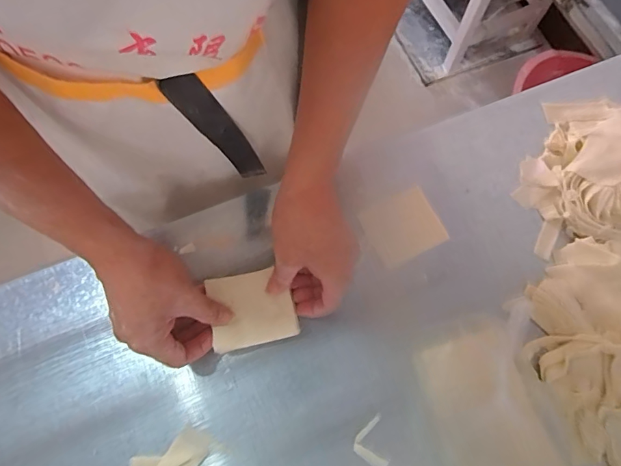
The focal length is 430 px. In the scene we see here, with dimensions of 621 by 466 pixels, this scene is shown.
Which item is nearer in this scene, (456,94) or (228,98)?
(228,98)

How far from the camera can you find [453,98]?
1.565 metres

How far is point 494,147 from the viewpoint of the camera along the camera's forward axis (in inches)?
21.68

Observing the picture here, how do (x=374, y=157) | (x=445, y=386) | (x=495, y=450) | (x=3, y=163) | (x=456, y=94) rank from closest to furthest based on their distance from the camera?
(x=3, y=163) < (x=495, y=450) < (x=445, y=386) < (x=374, y=157) < (x=456, y=94)

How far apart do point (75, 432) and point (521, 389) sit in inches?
17.79

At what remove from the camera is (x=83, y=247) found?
1.181 ft

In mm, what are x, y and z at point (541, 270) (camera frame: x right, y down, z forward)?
(273, 44, 492)

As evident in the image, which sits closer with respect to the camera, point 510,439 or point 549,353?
point 510,439

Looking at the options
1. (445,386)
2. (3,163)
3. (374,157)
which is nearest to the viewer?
(3,163)

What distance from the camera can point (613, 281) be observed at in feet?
1.506

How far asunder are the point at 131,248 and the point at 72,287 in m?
0.192

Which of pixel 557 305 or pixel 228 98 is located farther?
pixel 557 305

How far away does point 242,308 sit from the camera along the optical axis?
0.467 metres

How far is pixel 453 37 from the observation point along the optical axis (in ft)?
4.690

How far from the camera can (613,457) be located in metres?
0.427

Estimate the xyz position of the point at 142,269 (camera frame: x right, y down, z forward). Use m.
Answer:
(-0.142, 0.031, 0.368)

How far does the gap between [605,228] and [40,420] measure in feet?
2.140

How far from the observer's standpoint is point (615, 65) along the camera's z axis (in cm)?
59.2

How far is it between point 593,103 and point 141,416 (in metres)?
0.683

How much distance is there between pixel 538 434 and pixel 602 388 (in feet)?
0.356

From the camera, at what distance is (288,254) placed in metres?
0.394

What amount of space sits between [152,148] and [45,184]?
135 millimetres

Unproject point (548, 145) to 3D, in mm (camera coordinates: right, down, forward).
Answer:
(313, -115, 545)
